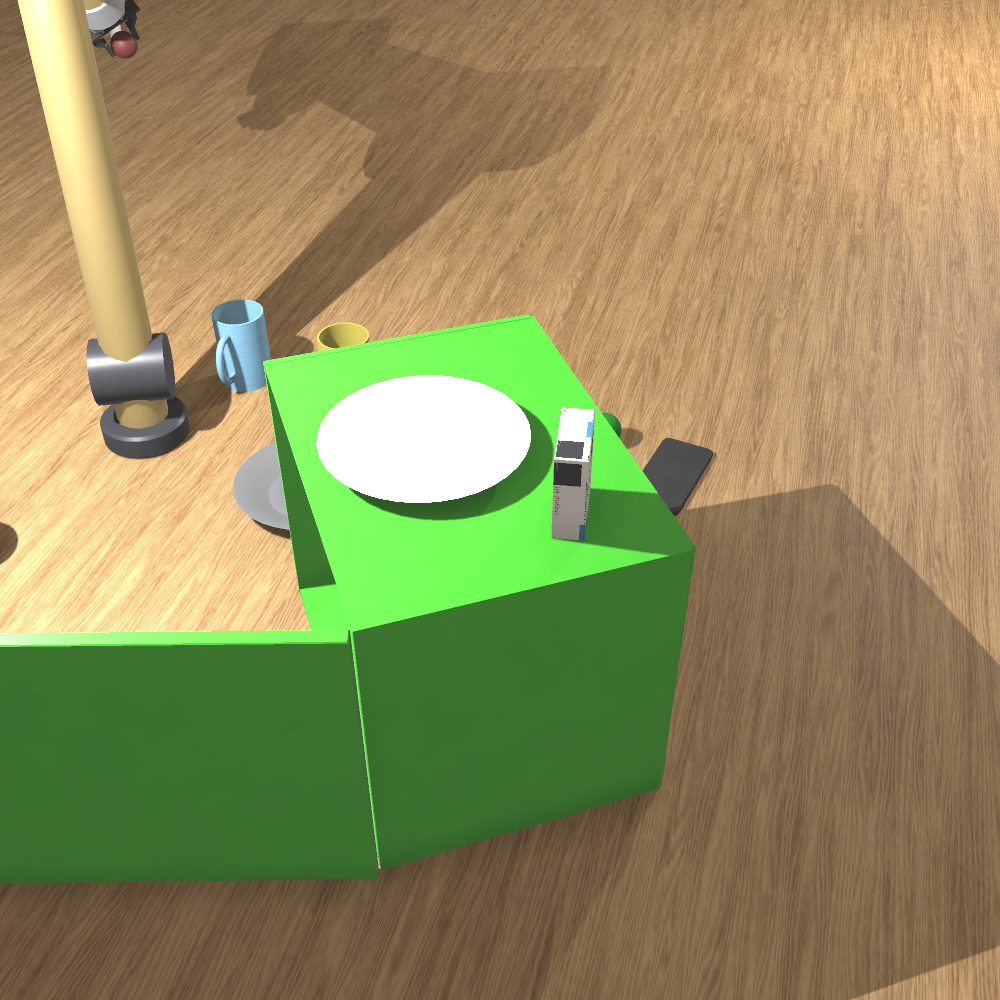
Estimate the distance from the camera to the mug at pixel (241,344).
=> 1.62 m
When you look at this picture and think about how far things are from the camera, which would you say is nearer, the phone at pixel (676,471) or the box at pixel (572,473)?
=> the box
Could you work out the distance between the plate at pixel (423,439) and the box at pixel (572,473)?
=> 0.20 m
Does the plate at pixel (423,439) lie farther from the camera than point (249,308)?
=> no
